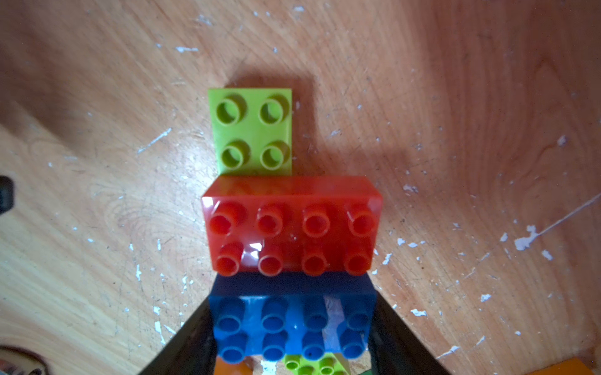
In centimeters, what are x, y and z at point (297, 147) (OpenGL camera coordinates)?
(0.2, 1.7, -10.6)

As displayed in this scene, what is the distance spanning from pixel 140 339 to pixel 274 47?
205 mm

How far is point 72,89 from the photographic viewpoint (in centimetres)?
9.6

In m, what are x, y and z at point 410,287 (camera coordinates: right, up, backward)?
(0.078, -0.065, -0.141)

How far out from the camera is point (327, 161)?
108 mm

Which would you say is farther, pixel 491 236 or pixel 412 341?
pixel 491 236

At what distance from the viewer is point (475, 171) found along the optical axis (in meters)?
0.112

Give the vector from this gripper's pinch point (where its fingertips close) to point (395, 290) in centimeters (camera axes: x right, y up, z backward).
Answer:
(6.7, -1.7, -4.6)

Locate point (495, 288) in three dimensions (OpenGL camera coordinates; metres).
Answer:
(0.135, -0.066, -0.141)

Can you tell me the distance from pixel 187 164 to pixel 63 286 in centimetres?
12.4

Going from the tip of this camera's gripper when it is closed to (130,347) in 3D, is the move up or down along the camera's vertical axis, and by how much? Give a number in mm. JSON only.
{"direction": "down", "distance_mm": 65}

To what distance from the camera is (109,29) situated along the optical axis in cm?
8.8

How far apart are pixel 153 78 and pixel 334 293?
0.114m

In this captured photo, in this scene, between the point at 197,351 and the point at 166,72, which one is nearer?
the point at 197,351

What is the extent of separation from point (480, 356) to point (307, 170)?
8.02 inches

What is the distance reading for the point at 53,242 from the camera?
0.411ft

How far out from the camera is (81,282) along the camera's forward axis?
5.36 inches

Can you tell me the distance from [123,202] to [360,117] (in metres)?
0.132

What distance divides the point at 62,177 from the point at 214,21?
11.0cm

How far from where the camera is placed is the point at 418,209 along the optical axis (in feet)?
0.391

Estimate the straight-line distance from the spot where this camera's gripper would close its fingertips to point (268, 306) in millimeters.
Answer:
23

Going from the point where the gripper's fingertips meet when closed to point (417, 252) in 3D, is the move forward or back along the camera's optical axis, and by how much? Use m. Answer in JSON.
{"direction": "forward", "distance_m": 0.035}

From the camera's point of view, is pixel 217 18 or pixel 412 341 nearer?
pixel 412 341

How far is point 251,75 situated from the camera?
94mm

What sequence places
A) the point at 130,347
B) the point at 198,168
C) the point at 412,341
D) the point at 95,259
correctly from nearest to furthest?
the point at 412,341 → the point at 198,168 → the point at 95,259 → the point at 130,347

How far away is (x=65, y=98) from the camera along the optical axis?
97 mm

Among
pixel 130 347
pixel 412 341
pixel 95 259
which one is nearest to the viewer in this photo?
pixel 412 341
